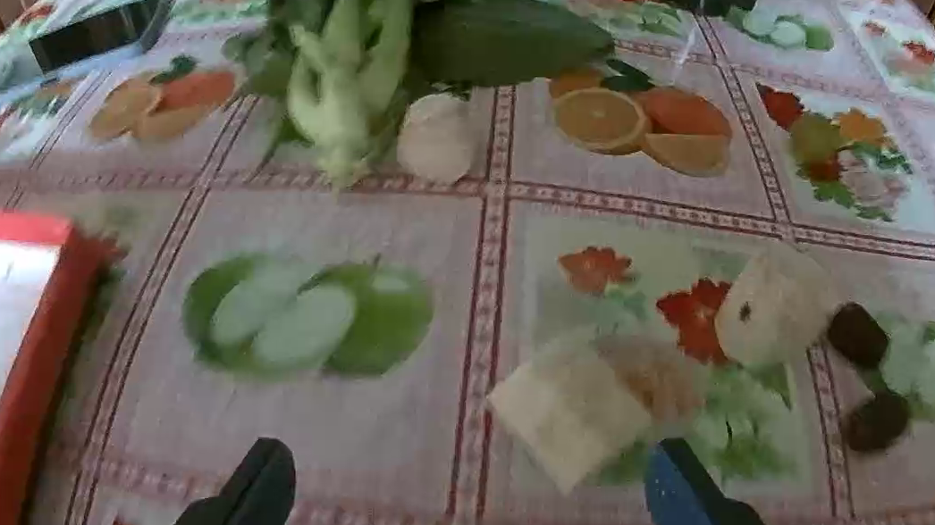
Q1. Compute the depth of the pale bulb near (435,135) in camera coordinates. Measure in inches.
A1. Maybe 7.4 inches.

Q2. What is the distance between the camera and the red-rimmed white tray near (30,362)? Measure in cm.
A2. It's roughly 13.1 centimeters from the lens.

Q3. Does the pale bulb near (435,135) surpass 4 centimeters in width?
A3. no

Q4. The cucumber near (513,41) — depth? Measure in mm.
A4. 245 millimeters.

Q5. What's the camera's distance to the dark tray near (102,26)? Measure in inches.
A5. It's roughly 11.0 inches from the lens.

